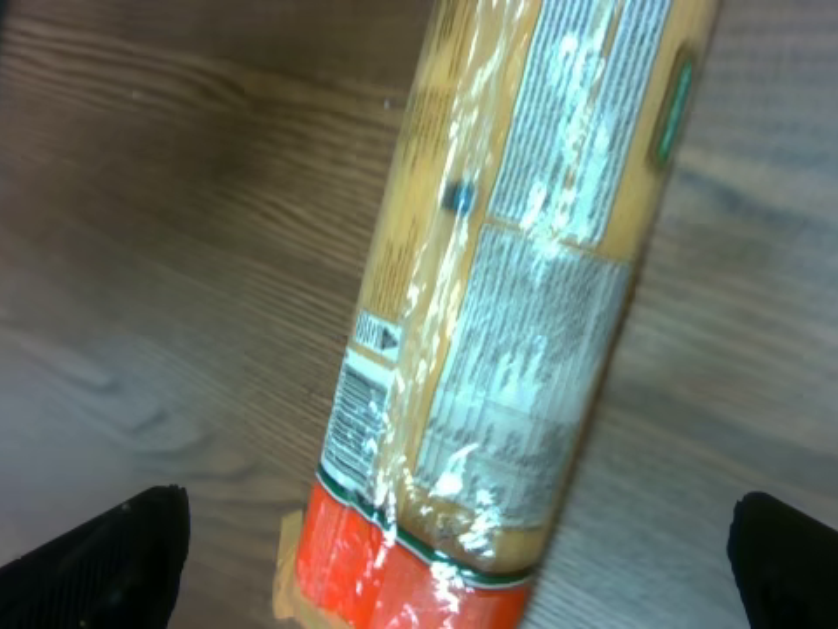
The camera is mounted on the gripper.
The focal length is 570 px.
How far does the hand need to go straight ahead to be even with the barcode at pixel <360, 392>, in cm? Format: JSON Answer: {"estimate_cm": 8.8}
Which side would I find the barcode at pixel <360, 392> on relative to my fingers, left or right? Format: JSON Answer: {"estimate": "left"}
